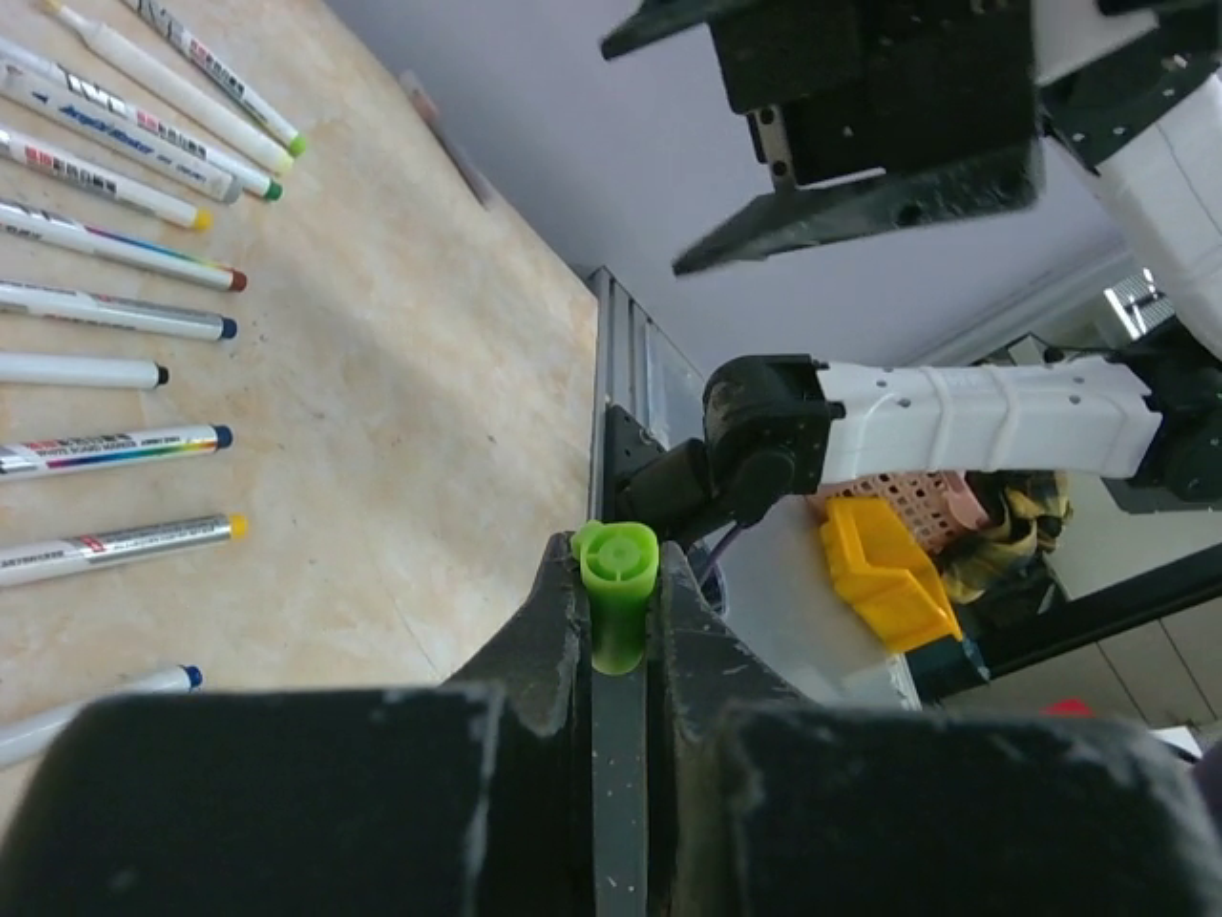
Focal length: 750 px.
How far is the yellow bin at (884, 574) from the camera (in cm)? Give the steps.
Actual size ≈ 19.3 cm
Opposite edges: (827, 500), (931, 640)
Size in pixels = √((931 - 827)² + (640 - 500)²) = 174 px
Depth = focal length · actual size / size in pixels = 750 · 19.3 / 174 = 83.2 cm
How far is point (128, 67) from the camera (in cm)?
33.1
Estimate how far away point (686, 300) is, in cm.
76.5
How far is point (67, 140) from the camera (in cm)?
28.9
